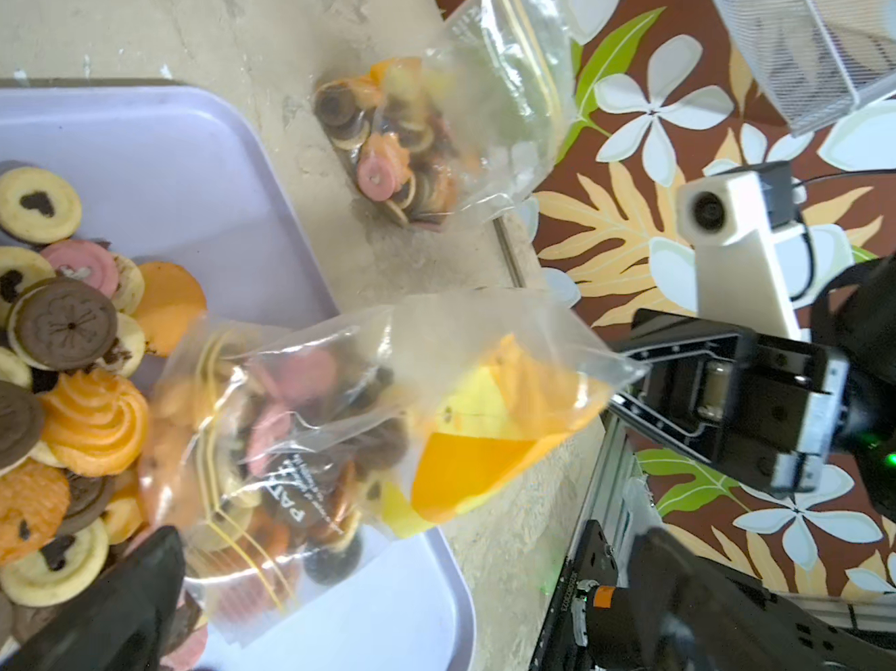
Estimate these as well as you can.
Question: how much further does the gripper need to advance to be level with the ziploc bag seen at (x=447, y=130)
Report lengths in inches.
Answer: The ziploc bag seen at (x=447, y=130): 11.5 inches.

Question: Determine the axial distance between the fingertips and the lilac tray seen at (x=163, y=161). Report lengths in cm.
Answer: Around 18.5 centimetres to go.

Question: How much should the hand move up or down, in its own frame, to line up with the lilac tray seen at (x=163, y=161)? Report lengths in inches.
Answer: You'd move 1.6 inches up.

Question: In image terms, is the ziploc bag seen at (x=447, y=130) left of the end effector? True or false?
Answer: false

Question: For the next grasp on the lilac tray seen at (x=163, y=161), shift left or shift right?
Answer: Left, that's it.

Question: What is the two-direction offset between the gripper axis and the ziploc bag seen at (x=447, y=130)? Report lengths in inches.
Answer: The gripper should go 1.1 inches right and 1.6 inches up.

